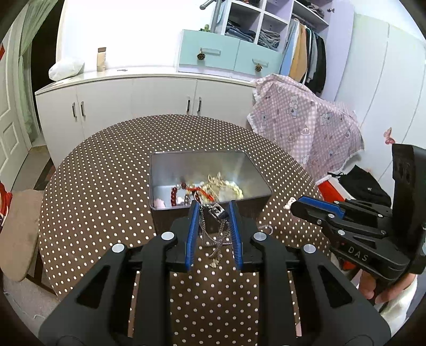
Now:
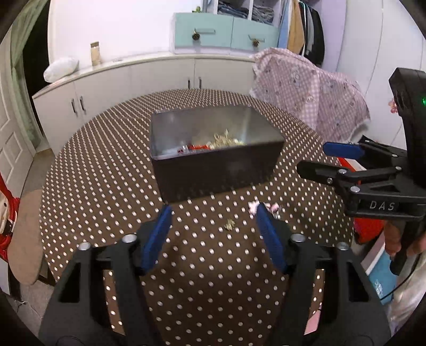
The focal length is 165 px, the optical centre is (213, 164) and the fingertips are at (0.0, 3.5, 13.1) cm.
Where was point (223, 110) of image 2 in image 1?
[218, 154]
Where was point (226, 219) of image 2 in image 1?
[211, 259]
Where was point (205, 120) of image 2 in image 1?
[200, 161]
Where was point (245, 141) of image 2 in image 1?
[236, 184]
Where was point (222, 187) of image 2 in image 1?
[210, 229]
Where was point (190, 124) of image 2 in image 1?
[186, 164]
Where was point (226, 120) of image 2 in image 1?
[219, 161]
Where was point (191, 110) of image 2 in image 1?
[188, 152]
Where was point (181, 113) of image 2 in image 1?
[179, 154]
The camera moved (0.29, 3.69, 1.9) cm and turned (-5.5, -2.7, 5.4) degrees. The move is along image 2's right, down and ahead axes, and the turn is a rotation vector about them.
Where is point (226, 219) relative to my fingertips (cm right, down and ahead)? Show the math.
Same point in image 1: (211, 259)
Lens distortion: too large to triangulate
Estimated depth ~ 16.7 cm
Right of the camera ~ 1.3 cm
Down from the camera ~ 5.9 cm
From the fingertips = (right, down, depth) - fingertips = (1.3, 5.9, 16.7) - (0.0, 3.5, 13.1) = (1.3, 2.4, 3.6) cm
Would closing now pinch that exact spot? no
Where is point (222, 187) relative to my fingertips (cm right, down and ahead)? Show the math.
Same point in image 1: (210, 229)
Lens distortion: too large to triangulate
Estimated depth ~ 18.5 cm
Right of the camera = (x - centre x) * depth / focal length = (222 - 213) * 18.5 / 165 = 1.0 cm
Down from the camera = (y - centre y) * depth / focal length = (187 - 164) * 18.5 / 165 = 2.6 cm
From the fingertips = (right, down, depth) - fingertips = (1.0, 2.6, 18.5) - (0.0, 3.5, 13.1) = (1.0, -0.9, 5.4) cm
Would closing now pinch that exact spot? no
